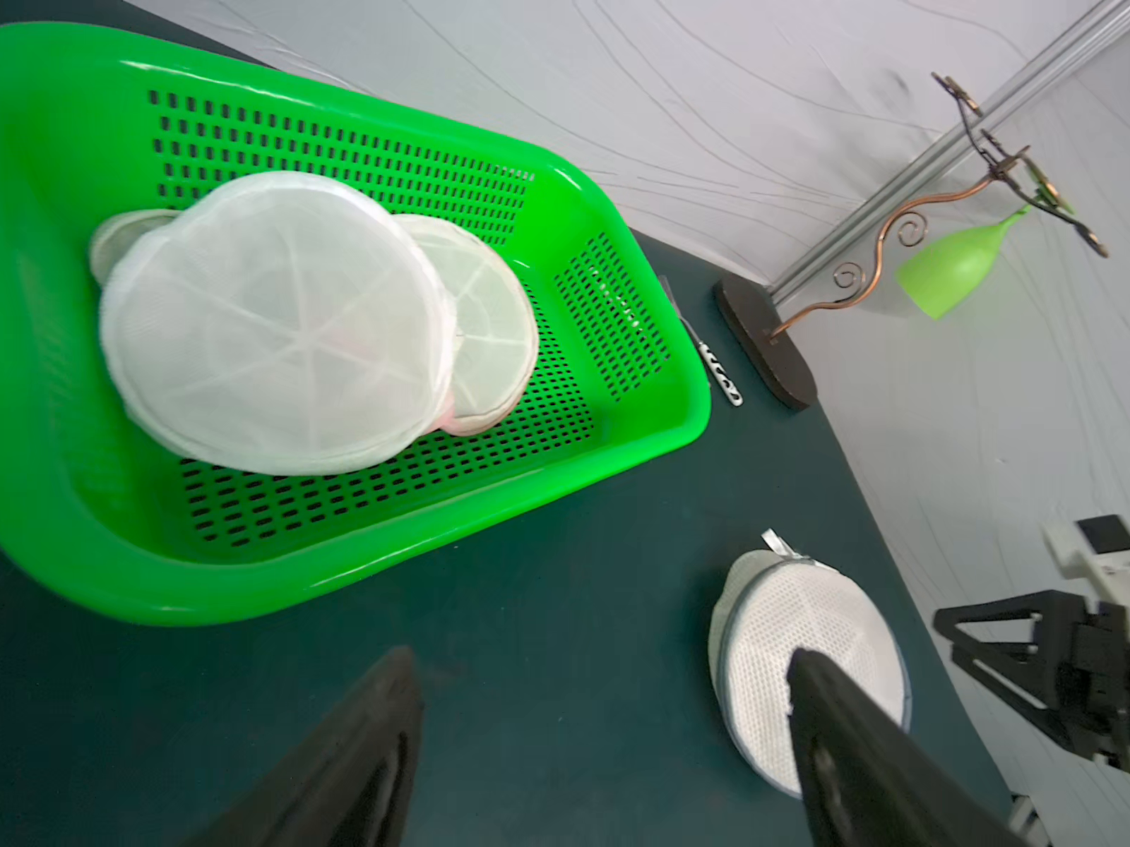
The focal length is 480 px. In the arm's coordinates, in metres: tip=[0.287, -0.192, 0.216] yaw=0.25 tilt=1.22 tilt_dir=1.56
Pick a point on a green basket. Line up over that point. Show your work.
Green basket: pixel (94, 121)
Going straight down, the gripper lands at: (360, 753)
Gap right in the picture ≈ -0.201 m
Gap up in the picture ≈ 0.219 m
Picture right, in the arm's axes = (cos(yaw), sin(yaw)) = (cos(0.25), sin(0.25)) = (0.969, 0.247)
Picture up, in the arm's axes = (-sin(yaw), cos(yaw)) = (-0.247, 0.969)
Move = gap right × picture right + gap up × picture up = -0.201 × (0.969, 0.247) + 0.219 × (-0.247, 0.969) = (-0.249, 0.163) m
Target = tip + move = (0.287, -0.192) + (-0.249, 0.163) = (0.038, -0.029) m
Distance to move = √((-0.249)² + 0.163²) = 0.298 m
Already lined up (within 0.02 m)? 0.298 ≥ 0.02, so no
